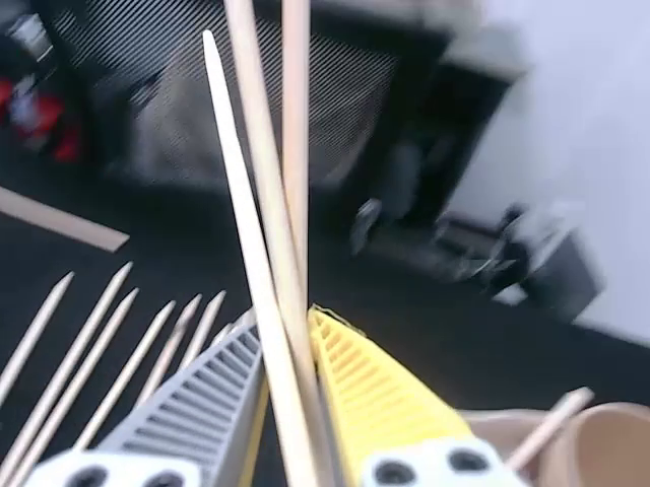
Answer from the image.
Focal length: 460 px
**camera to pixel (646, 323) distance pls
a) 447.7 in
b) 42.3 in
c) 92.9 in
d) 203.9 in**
b)

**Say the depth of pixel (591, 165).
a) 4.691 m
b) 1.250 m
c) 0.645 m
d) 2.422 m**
b)

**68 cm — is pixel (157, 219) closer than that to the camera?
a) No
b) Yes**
b)

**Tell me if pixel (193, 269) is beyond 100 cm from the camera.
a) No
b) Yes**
a)

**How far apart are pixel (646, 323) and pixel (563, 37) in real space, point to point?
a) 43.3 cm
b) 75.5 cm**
b)

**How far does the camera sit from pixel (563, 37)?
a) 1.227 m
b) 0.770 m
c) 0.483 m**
a)

